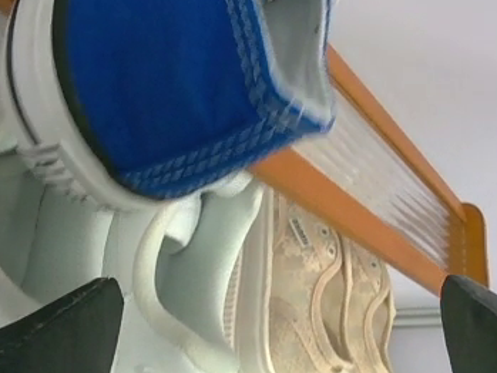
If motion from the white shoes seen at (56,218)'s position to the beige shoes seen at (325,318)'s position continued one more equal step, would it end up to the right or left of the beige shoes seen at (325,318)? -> right
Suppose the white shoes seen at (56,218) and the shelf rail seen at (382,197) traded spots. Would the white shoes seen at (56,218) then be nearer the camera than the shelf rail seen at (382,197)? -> no
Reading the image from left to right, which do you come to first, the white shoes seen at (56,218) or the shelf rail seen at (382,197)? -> the white shoes
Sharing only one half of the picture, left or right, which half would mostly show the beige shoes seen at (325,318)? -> right
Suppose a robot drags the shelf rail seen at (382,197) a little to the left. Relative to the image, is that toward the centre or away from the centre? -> toward the centre
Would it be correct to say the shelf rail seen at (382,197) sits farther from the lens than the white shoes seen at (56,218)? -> yes
